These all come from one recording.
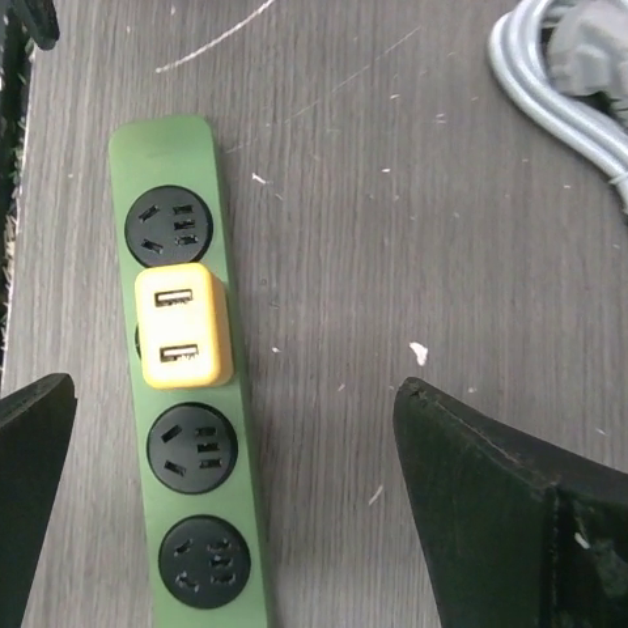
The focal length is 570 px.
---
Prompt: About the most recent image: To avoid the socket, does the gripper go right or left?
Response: right

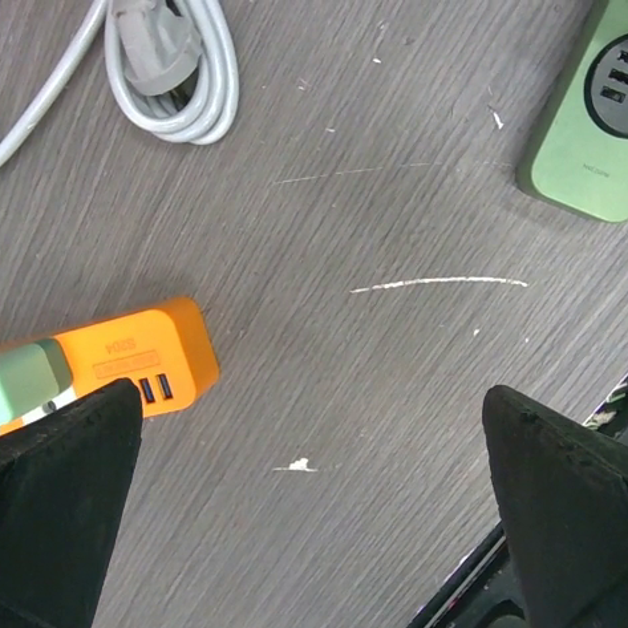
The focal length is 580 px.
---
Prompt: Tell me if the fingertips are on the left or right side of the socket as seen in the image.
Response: left

